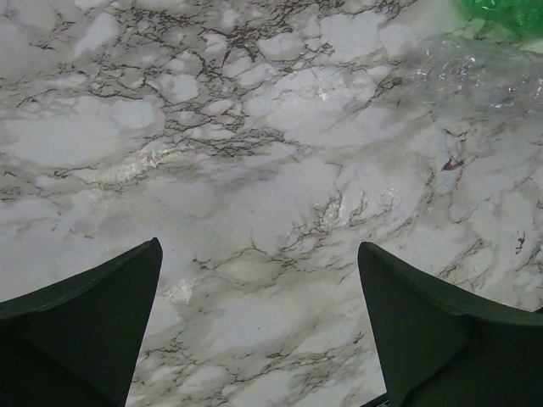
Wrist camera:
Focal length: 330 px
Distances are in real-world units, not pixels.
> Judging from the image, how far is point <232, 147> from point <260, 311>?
My estimate is 153 millimeters.
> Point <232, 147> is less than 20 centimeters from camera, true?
Nope
